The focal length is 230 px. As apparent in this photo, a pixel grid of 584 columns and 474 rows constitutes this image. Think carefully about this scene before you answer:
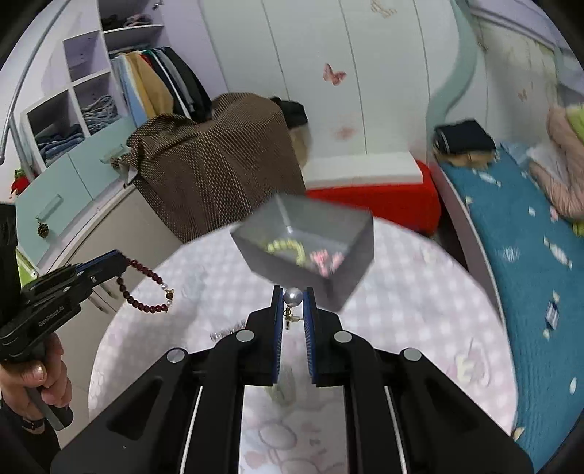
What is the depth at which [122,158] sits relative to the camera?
0.68 meters

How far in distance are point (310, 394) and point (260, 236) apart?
209 millimetres

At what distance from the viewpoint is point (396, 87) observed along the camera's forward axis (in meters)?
0.90

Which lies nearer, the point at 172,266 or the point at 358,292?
the point at 358,292

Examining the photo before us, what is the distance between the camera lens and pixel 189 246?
0.39 meters

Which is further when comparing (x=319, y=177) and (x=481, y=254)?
(x=319, y=177)

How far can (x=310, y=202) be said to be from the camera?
0.908ft

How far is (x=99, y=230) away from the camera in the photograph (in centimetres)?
59.9

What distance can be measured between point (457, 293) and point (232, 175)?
623 millimetres

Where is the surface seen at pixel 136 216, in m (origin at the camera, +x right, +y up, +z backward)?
(-0.634, 0.087, -0.760)

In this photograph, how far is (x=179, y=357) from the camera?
6.2cm

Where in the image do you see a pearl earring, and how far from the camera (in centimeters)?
[293,297], 12.5 centimeters

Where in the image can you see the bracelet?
(146, 288)

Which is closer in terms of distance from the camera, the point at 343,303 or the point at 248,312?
the point at 343,303

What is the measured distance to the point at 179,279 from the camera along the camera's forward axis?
1.085 ft

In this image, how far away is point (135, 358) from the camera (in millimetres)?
227

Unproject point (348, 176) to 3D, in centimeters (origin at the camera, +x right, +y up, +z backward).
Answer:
(27.6, 29.9, -105.5)

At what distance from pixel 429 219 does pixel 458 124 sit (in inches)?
21.78

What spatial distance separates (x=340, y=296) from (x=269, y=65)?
4.185ft
